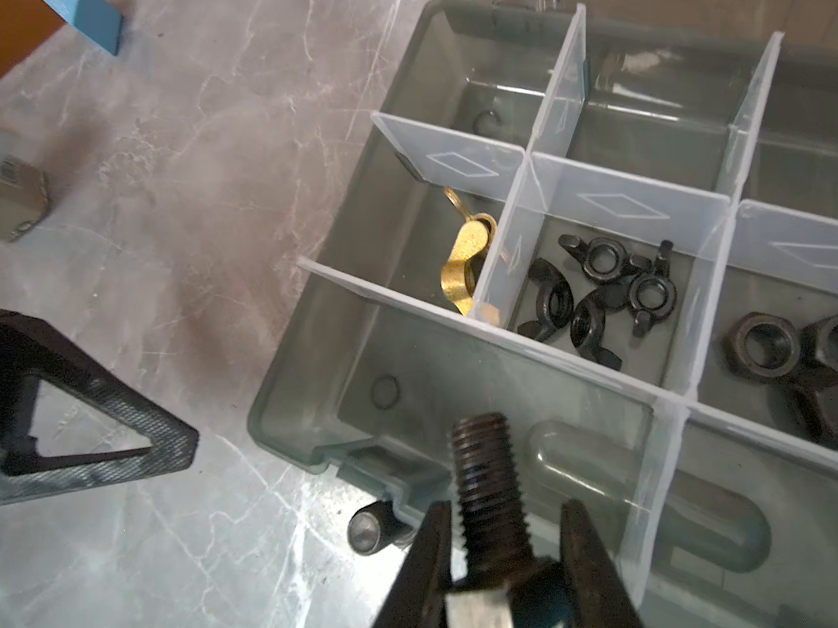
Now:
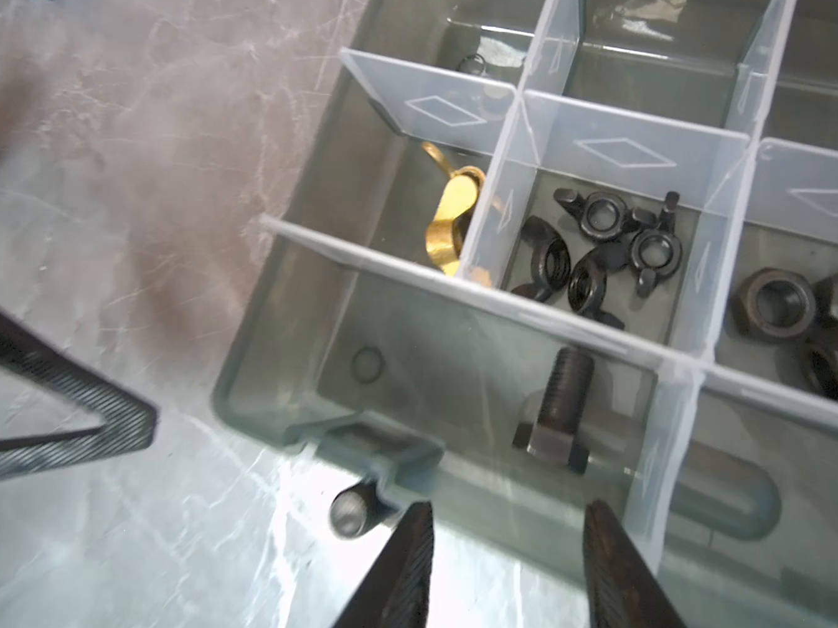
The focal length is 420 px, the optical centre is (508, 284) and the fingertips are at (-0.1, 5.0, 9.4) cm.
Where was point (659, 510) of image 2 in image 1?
[647, 537]
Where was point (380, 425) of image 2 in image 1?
[395, 449]
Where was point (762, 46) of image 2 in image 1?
[746, 113]
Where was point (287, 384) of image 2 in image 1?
[311, 408]
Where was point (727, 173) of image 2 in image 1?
[714, 227]
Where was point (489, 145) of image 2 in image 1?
[502, 194]
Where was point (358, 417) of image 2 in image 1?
[376, 441]
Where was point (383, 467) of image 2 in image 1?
[397, 489]
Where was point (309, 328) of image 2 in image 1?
[333, 356]
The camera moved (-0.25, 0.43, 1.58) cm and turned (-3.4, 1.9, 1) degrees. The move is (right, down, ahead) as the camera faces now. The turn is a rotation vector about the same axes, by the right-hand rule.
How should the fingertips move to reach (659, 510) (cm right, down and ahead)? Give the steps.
Match in image 1: (647, 537)
Lens distortion: small
Without the rotation = (647, 537) rotated by (3.4, -1.9, -1) degrees = (631, 500)
Parallax in x = 631 - 659 = -28 px
Pixels from centre = 631 - 508 = 123 px
Depth = (focal length × move right - pixels from centre × move ahead) / parallax = (420 × (-0.25) - 123 × 1.58) / (-28) = (-105 - 194.34) / (-28) = -299.34 / (-28) = 10.7 cm
Right of the camera ≈ 3.9 cm
Down from the camera ≈ 5.4 cm
From the fingertips = (right, down, depth) - fingertips = (3.9, 5.4, 10.7) - (-0.1, 5.0, 9.4) = (4.0, 0.4, 1.3) cm
If I closed now, would that point be between the fingertips? maybe
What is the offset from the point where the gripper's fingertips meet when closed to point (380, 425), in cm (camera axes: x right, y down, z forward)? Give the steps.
Match in image 1: (395, 449)
Lens distortion: small
Without the rotation = (395, 449) rotated by (3.4, -1.9, -1) degrees = (385, 424)
Parallax in x = 385 - 380 = 5 px, too small to triangulate
Estimated depth ≈ 17.7 cm
Right of the camera ≈ -5.4 cm
Down from the camera ≈ 5.5 cm
From the fingertips = (right, down, depth) - fingertips = (-5.4, 5.5, 17.7) - (-0.1, 5.0, 9.4) = (-5.3, 0.5, 8.3) cm
If I closed now, would that point be between the fingertips? no
